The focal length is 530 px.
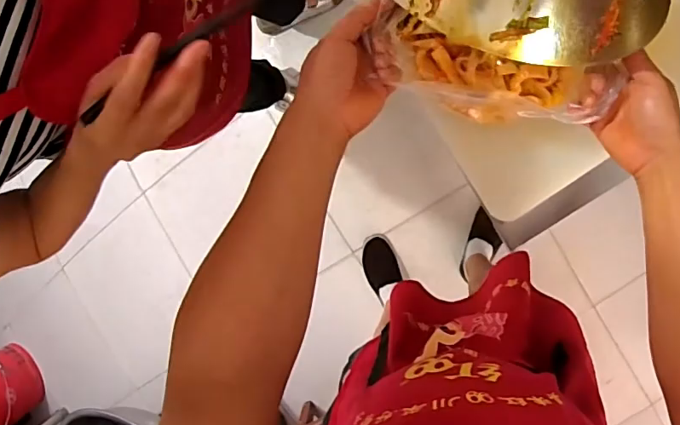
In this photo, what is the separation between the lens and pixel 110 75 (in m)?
0.317

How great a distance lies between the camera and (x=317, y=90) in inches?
16.67

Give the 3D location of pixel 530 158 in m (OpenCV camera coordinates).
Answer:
(0.217, -0.062, 0.569)

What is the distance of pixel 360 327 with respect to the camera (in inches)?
56.70

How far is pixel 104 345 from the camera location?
1.798m

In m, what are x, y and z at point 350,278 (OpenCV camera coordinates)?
(0.026, 0.185, 1.476)

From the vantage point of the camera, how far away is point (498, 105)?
0.472 metres

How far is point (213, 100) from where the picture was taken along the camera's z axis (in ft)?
2.536

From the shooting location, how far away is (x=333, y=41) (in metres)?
0.437

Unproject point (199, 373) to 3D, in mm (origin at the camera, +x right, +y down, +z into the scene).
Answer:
(-105, 110, 350)

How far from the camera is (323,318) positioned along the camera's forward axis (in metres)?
1.490

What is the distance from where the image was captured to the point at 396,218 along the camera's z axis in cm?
140.1
